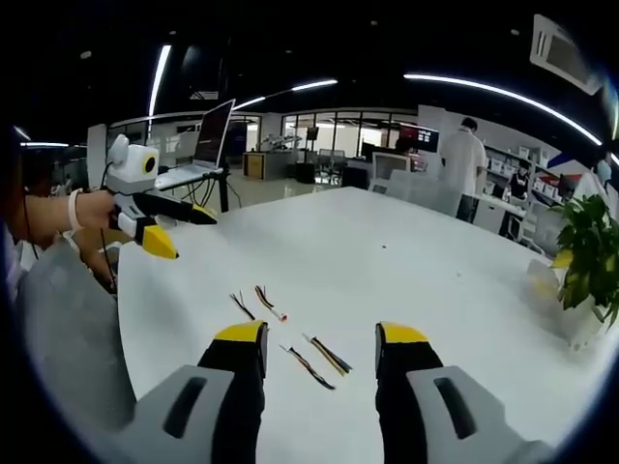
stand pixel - (223, 192)
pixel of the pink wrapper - Not in this picture
